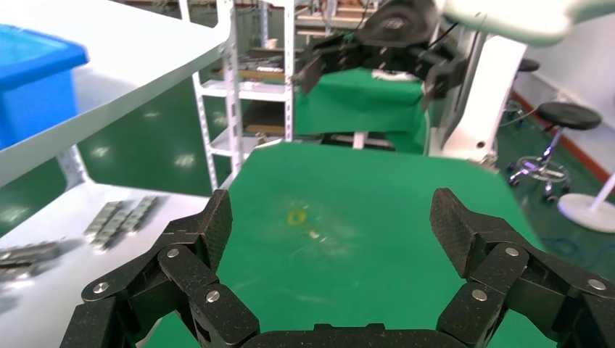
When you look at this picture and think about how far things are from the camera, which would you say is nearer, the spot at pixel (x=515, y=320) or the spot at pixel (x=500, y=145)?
The spot at pixel (x=515, y=320)
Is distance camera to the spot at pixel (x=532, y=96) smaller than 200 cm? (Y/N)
N
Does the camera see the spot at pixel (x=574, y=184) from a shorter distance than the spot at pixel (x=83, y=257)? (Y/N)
N
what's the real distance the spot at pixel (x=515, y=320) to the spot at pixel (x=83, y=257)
77 cm
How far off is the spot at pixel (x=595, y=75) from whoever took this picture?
241 cm
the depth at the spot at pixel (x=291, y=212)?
60 cm
